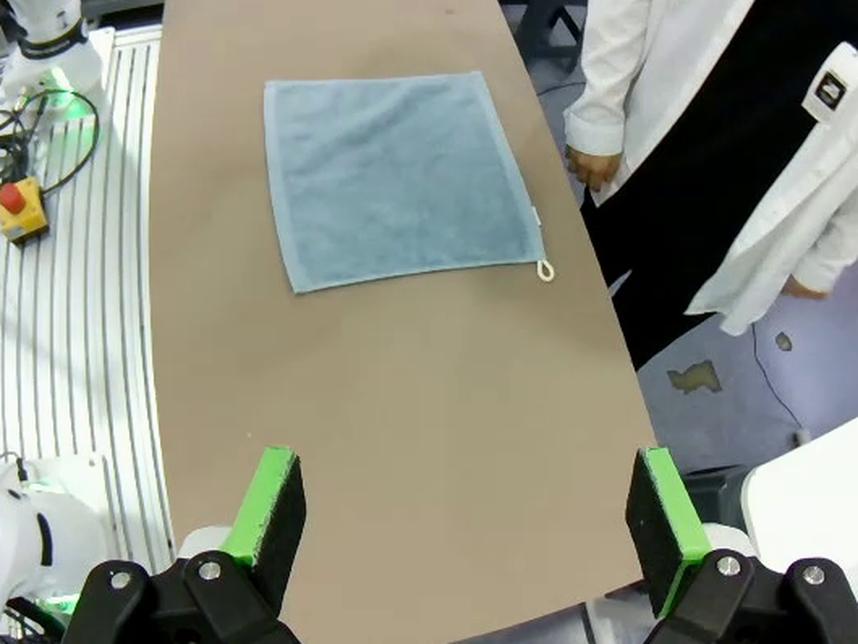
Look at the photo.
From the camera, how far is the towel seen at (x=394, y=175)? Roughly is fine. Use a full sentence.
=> The camera is separated from the towel seen at (x=394, y=175) by 0.79m.
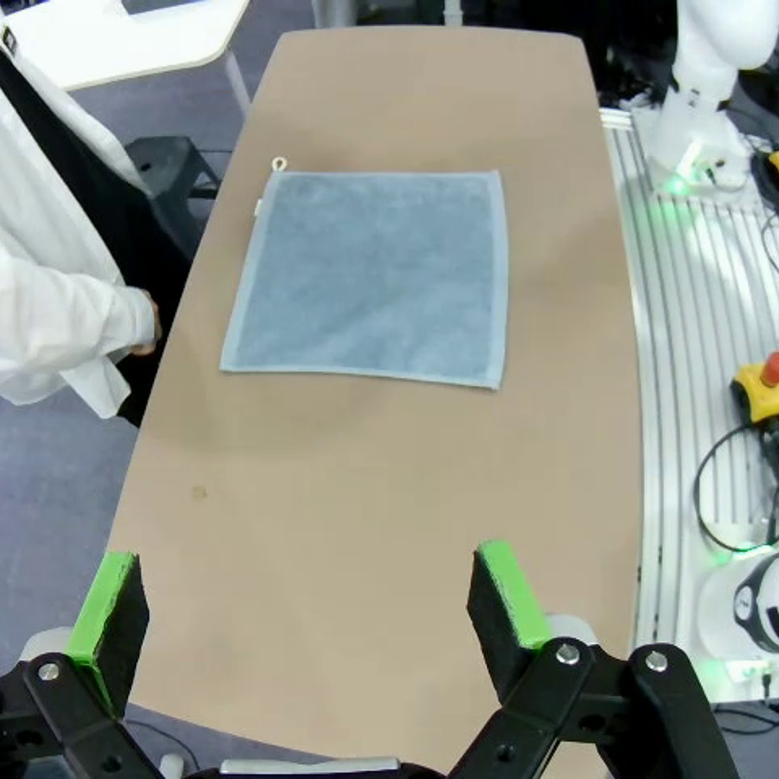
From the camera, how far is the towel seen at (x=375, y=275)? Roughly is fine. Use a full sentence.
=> The camera is separated from the towel seen at (x=375, y=275) by 0.75m.
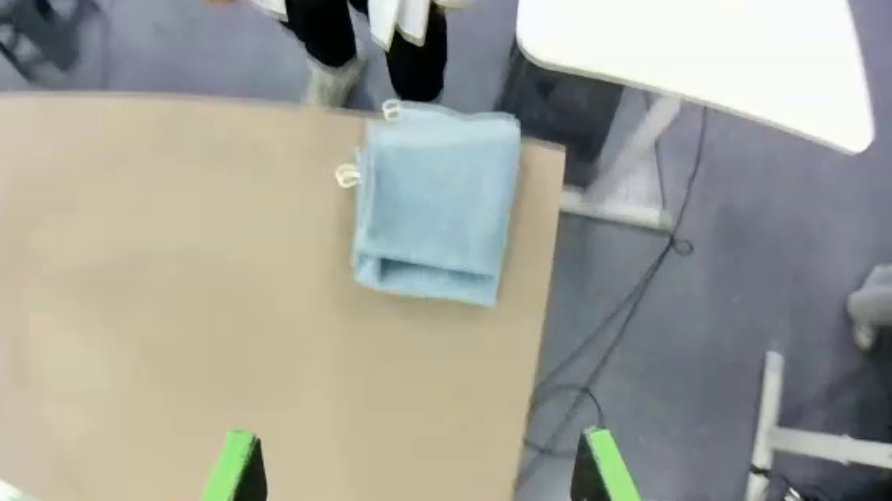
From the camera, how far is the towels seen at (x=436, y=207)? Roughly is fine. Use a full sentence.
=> The camera is separated from the towels seen at (x=436, y=207) by 0.63m.
